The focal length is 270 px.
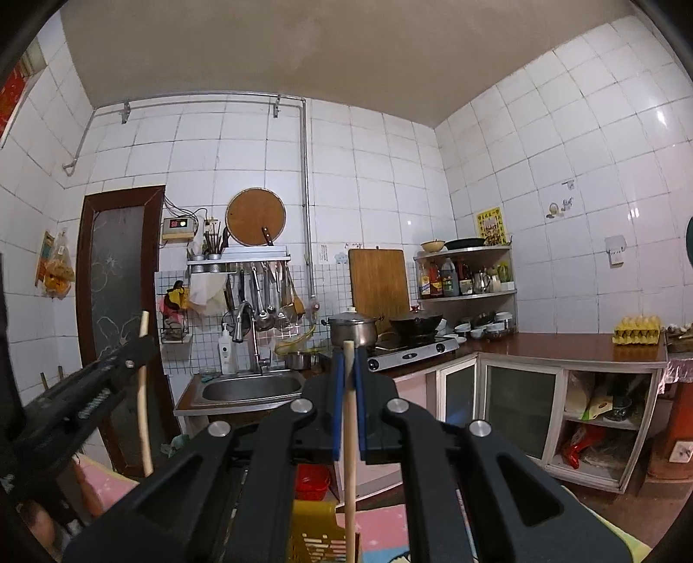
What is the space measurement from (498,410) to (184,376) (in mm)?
1802

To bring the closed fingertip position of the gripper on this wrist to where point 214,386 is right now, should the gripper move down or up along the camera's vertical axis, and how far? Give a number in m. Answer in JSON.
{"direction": "down", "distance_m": 0.445}

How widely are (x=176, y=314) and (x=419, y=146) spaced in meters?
2.304

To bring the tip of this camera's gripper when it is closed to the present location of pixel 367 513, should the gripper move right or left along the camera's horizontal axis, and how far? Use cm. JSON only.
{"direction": "right", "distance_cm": 3.2}

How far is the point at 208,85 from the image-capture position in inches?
52.08

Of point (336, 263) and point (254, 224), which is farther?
point (336, 263)

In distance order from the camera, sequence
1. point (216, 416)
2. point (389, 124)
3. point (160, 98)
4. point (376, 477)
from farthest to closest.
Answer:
point (389, 124) → point (160, 98) → point (376, 477) → point (216, 416)

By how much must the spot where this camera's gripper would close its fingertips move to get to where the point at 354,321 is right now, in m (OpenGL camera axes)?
(0.031, -0.141, -1.146)

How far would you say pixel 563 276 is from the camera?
1.305 m

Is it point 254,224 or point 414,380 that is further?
point 254,224

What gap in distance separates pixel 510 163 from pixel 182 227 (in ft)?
7.412

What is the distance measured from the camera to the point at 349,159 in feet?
5.978

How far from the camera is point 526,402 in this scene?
105.0 cm

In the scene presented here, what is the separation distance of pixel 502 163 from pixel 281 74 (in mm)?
1761

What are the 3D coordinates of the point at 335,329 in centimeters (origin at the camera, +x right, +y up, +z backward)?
(-5.9, -22.2, -131.1)

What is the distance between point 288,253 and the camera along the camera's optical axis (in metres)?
1.567

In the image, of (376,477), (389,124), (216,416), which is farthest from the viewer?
(389,124)

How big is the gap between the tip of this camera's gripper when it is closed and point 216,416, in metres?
1.055

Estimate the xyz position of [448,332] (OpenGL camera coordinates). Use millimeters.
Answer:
(751, -360, -1873)

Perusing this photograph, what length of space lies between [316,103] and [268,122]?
0.462 metres

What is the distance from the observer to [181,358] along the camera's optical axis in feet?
4.146

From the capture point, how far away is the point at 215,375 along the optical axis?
126.4cm

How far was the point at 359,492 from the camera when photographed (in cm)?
104.0

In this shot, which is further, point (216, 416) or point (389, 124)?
point (389, 124)

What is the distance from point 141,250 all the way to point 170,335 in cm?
57.1

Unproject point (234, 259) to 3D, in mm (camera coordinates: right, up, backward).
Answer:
(-616, 137, -1373)

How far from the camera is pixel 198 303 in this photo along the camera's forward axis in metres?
1.189
